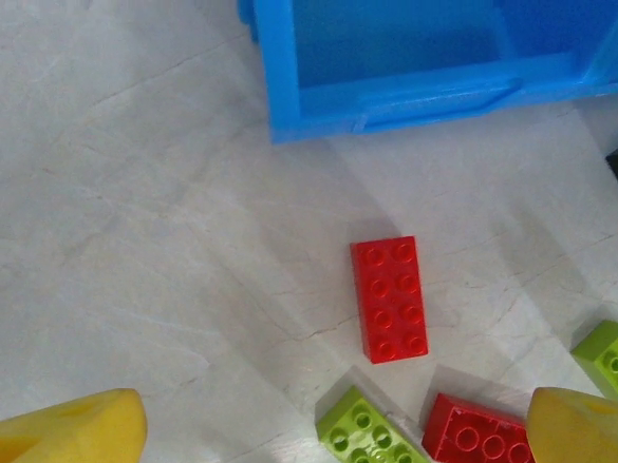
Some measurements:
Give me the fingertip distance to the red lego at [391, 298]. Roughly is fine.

12 cm

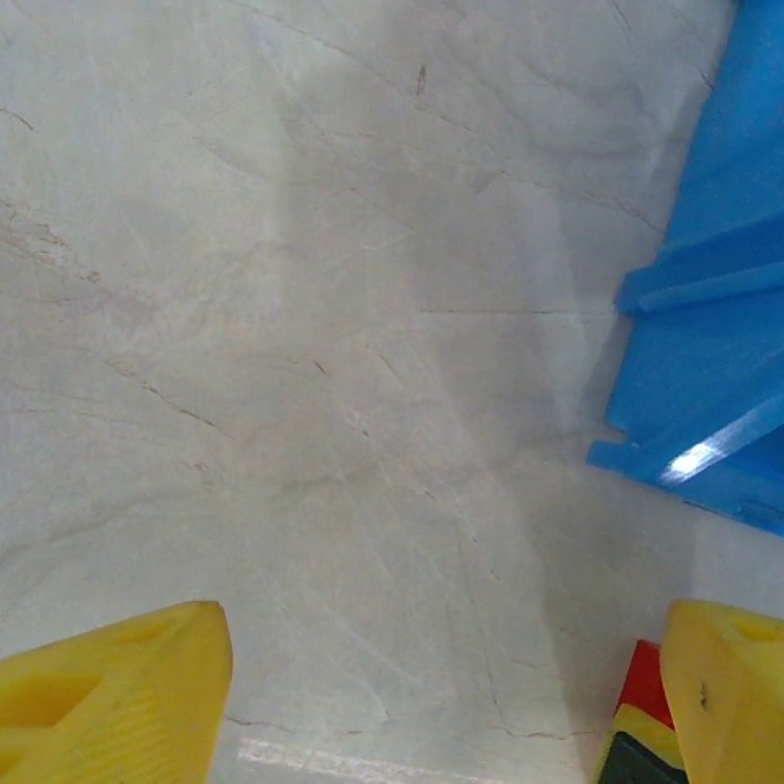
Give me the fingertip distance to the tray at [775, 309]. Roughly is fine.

12 cm

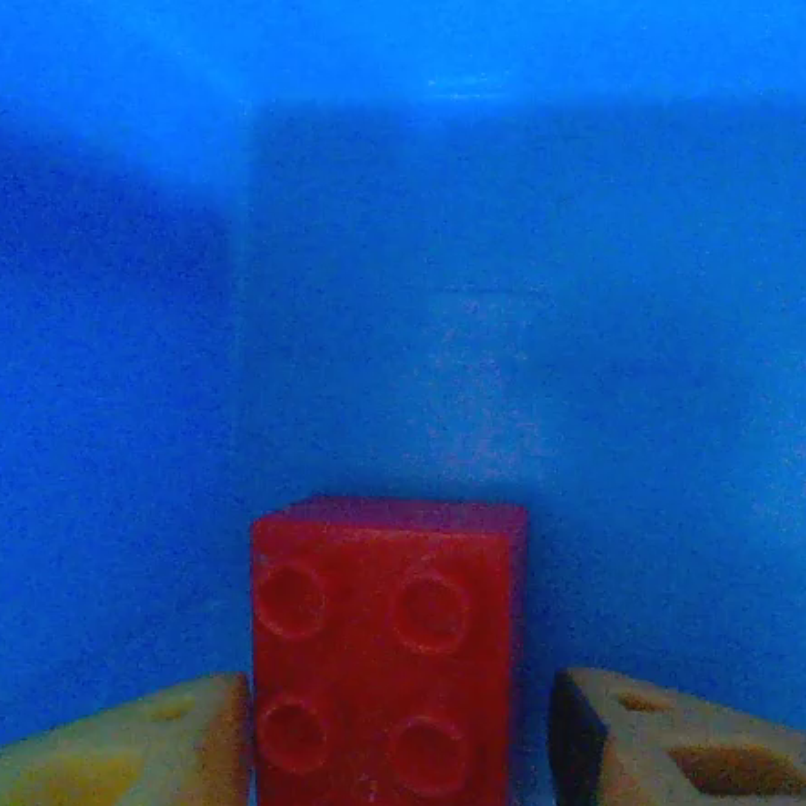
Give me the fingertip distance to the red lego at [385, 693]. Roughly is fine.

1 cm

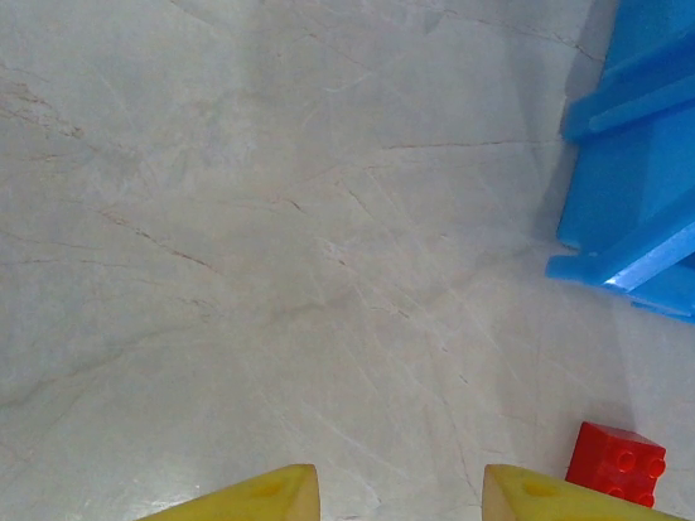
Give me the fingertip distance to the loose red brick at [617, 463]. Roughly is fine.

15 cm

